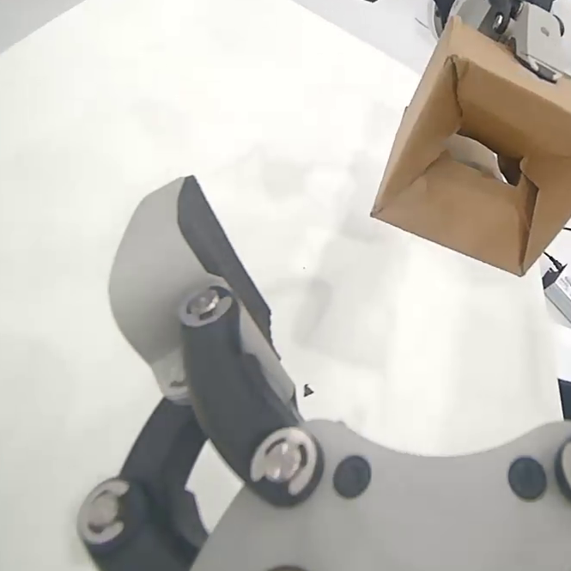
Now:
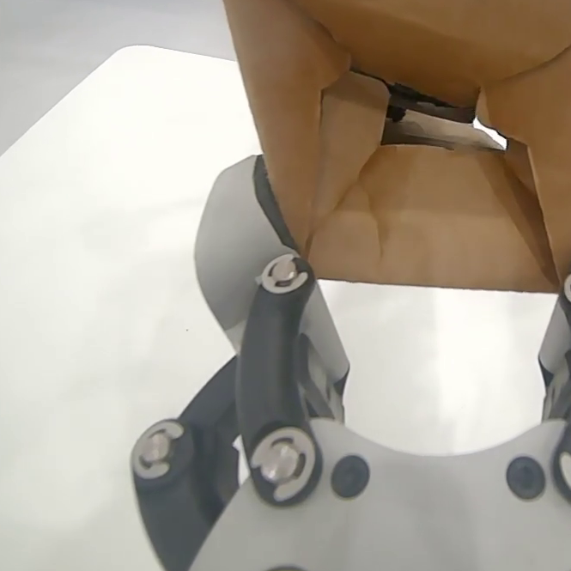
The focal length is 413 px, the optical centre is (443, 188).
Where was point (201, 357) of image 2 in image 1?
hidden
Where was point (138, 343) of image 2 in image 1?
hidden
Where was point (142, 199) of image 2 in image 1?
[182, 104]
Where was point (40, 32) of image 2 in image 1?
out of view
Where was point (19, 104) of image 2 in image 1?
out of view
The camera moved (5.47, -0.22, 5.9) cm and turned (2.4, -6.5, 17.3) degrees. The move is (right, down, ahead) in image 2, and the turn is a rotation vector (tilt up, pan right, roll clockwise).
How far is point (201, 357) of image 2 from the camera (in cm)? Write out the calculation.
In image 1: hidden, so can't triangulate
Depth by eye ≈ 28.3 cm
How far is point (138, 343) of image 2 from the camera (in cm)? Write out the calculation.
In image 1: hidden, so can't triangulate
Depth by eye ≈ 27.7 cm
